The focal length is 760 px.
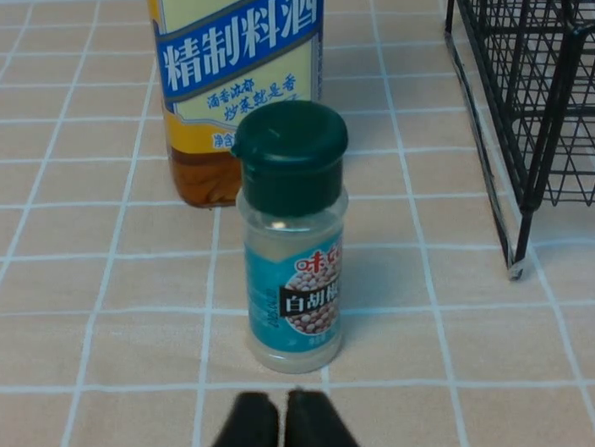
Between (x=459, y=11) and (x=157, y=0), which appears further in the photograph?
(x=459, y=11)

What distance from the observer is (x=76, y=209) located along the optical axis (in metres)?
0.384

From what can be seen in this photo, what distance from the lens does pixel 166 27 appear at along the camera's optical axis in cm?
31.8

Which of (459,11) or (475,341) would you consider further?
(459,11)

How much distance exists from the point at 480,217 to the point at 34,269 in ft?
0.699

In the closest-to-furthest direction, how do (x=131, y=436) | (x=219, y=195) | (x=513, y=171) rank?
(x=131, y=436), (x=513, y=171), (x=219, y=195)

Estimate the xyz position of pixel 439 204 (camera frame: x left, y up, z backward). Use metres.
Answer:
(-0.070, 0.009, -0.382)

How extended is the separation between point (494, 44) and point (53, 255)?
0.250 m

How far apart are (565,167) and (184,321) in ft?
0.683

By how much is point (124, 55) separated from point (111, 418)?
0.963ft

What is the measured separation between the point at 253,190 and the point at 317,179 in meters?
0.022

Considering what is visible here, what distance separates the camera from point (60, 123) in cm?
44.7

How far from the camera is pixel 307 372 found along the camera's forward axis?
0.985ft

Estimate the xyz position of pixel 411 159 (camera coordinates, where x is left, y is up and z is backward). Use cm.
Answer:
(-6.0, 3.4, -41.1)

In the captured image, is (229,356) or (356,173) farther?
(356,173)

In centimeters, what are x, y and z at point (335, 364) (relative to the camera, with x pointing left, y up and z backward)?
(-1.5, -5.6, -30.4)

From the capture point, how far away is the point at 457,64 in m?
0.486

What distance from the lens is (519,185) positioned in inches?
12.65

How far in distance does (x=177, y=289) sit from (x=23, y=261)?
0.079 metres

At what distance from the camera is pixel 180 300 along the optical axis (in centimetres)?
33.2

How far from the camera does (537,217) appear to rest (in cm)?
37.3

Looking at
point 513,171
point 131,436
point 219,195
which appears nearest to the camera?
point 131,436

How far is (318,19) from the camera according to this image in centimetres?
33.2
